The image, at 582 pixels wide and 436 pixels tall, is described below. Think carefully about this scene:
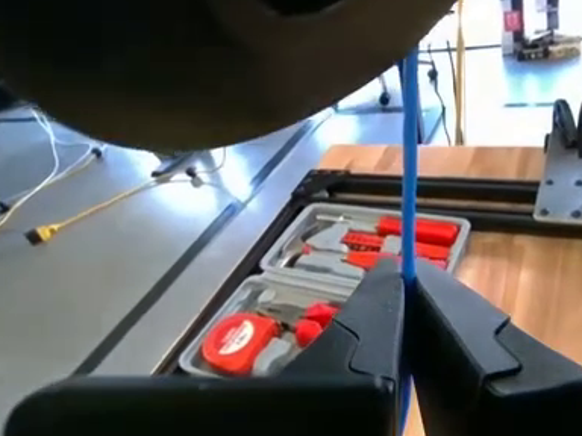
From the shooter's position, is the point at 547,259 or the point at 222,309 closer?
the point at 547,259

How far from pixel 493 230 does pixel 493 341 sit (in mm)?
388

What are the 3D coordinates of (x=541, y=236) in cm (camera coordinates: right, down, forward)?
(21.5, 1.6, 39.8)

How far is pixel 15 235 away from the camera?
7.715 feet

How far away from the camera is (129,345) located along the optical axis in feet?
5.28

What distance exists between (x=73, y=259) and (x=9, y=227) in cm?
57.3

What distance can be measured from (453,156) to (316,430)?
0.53 meters

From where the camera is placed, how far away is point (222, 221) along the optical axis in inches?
77.95

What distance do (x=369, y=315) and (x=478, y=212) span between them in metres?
0.40

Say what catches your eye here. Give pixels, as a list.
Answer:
- blue cord (409,156)

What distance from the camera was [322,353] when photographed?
0.212ft

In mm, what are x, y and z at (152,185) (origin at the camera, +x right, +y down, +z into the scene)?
(-635, -154, 2362)

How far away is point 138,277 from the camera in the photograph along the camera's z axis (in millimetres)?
1856

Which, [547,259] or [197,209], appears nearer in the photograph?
[547,259]

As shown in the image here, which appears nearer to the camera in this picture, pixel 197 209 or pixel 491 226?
pixel 491 226

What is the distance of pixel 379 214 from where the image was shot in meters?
0.46

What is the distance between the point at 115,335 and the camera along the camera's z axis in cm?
166.5

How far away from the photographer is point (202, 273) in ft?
5.80
